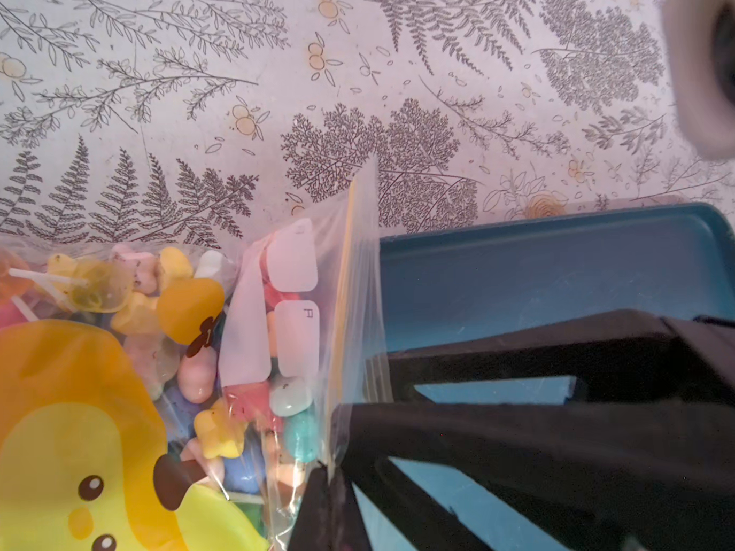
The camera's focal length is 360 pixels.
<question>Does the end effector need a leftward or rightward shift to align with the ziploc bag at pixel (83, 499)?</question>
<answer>The ziploc bag at pixel (83, 499) is positioned to the gripper's left.</answer>
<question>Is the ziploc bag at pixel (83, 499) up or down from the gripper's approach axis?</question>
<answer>In gripper coordinates, the vertical direction toward the ziploc bag at pixel (83, 499) is down.</answer>
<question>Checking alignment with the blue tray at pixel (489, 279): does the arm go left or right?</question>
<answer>Relative to my fingers, the blue tray at pixel (489, 279) is on my right.</answer>
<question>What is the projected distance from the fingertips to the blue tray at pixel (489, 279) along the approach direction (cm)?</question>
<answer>Ignoring sideways offset, the blue tray at pixel (489, 279) is ahead of the fingertips along the gripper's axis by 13.8 centimetres.</answer>
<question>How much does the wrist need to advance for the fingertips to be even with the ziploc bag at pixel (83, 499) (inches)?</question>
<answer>The fingertips would come level with the ziploc bag at pixel (83, 499) after a forward move of 0.4 inches.</answer>
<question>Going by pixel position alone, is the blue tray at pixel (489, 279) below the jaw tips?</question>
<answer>No.</answer>
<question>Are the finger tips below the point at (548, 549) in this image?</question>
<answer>No.</answer>
